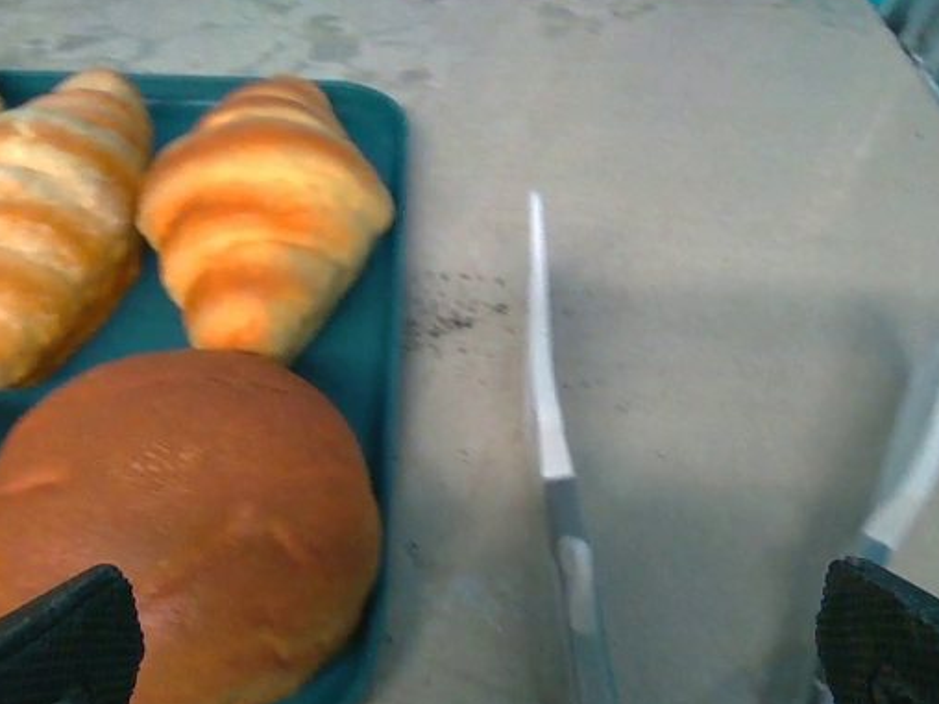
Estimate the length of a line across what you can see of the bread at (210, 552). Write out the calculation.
Real size ~ 9.2 cm
Edge pixels: (23, 416), (340, 646)
Size in pixels = sqrt((340 - 23)**2 + (646 - 416)**2) = 392 px
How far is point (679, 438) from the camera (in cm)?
22.8
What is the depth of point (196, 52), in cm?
35.4
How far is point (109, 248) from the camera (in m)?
0.23
